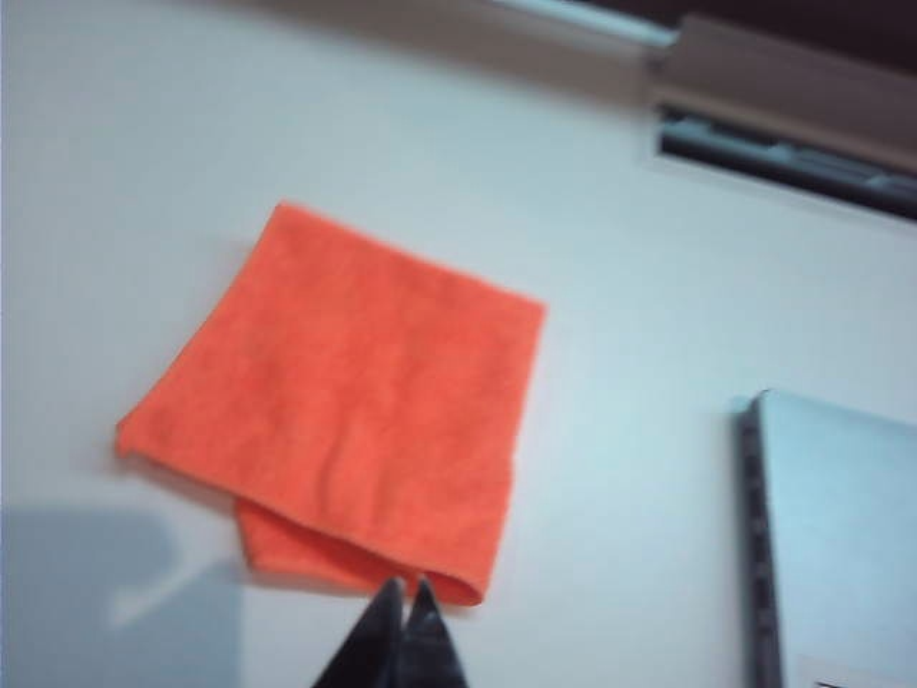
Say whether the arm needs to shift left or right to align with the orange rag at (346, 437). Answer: left
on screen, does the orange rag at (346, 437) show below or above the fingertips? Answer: above
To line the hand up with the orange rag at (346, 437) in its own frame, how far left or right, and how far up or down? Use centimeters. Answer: 4.9 cm left, then 10.0 cm down
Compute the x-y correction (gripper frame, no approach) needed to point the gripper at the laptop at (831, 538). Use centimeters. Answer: 17.6 cm right, then 14.7 cm down
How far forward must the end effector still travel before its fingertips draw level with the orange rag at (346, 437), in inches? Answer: 6.8 in
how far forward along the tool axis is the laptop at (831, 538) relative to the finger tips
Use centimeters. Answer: 16.0 cm
